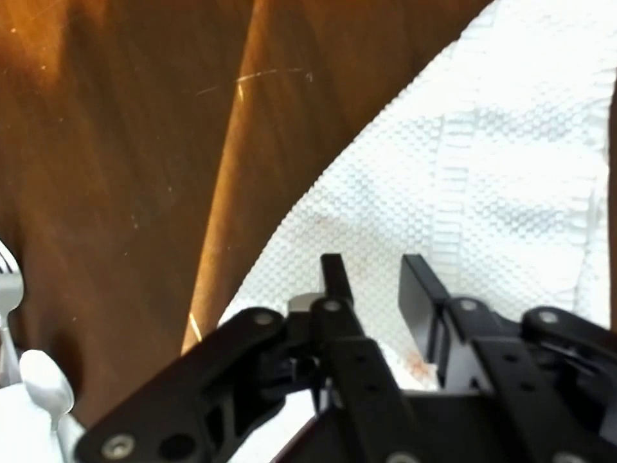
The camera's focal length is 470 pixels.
Estimate how far the point at (108,208) lies from the point at (301,326) in the physical scene. A rough figure will do. Use a full sentence.
=> Between the point at (301,326) and the point at (108,208), the distance is 20 centimeters.
How far from the camera would you say the point at (211,51) is? A rough figure will do. Use a full sentence.
=> The distance from the camera to the point at (211,51) is 26 centimeters.
So how far away from us is the point at (554,107) in this picture? A rough figure will do. Use a full sentence.
=> The point at (554,107) has a depth from the camera of 23 centimeters.
What depth would a depth sensor at the camera report for the point at (108,334)? A rough figure will do. Use a full sentence.
=> In this image, the depth of the point at (108,334) is roughly 30 centimeters.
